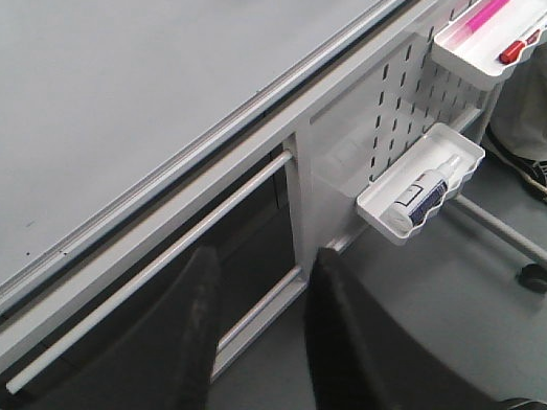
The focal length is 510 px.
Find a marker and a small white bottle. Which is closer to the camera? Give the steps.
Marker: pixel (528, 38), depth ≈ 59.7 cm
Small white bottle: pixel (424, 195), depth ≈ 69.8 cm
Depths: 59.7 < 69.8
Closer: marker
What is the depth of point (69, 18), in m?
0.246
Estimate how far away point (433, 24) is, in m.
0.577
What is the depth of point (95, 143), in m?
0.302
